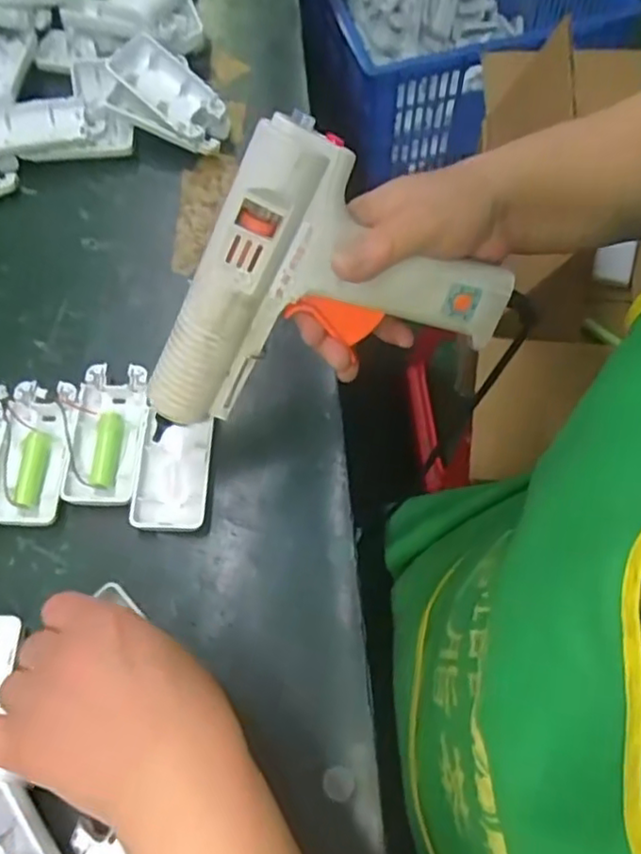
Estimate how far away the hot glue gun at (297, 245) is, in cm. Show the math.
Edge pixels: (309, 116), (181, 426)
Physical span: about 18.3 cm
Span in the image = sqrt((309 - 181)^2 + (426 - 116)^2) = 335 px
Focal length: about 660 px
Depth = focal length * physical span / span in the image = 660 * 18.3 / 335 = 36.1 cm
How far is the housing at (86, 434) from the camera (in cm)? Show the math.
Edge pixels: (104, 363), (91, 506)
Physical span: about 9.4 cm
Span in the image = sqrt((104 - 91)^2 + (506 - 363)^2) = 144 px
Depth = focal length * physical span / span in the image = 660 * 9.4 / 144 = 43.1 cm
